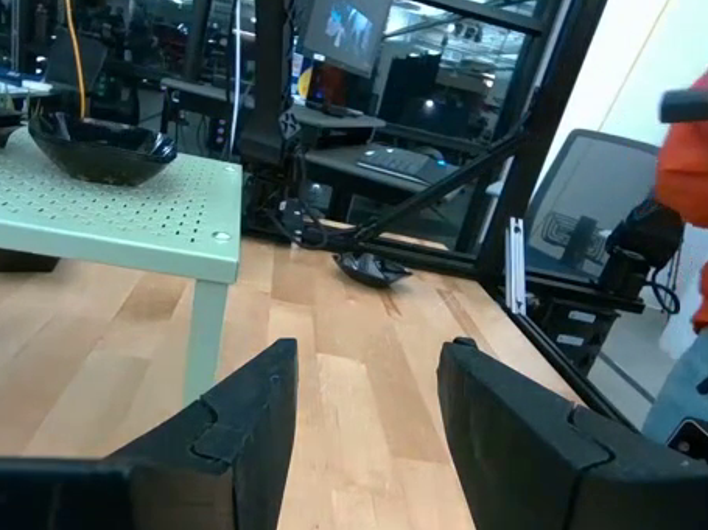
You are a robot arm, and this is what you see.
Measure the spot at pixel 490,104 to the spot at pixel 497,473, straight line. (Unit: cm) 256
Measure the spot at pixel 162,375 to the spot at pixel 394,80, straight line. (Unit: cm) 217
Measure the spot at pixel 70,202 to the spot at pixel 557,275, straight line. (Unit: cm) 84
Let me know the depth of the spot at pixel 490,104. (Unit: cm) 244
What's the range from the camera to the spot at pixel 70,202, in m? 0.25
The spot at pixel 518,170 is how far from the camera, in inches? 31
